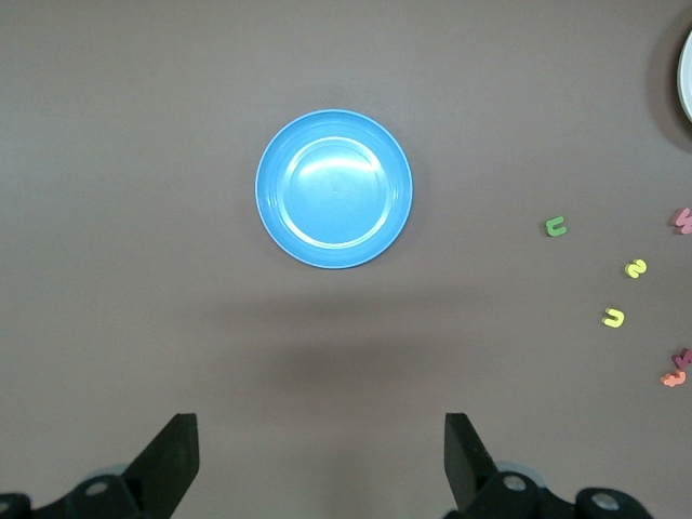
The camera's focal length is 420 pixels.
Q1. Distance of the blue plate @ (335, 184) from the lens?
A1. About 54.4 centimetres.

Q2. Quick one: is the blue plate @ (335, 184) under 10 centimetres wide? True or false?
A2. False.

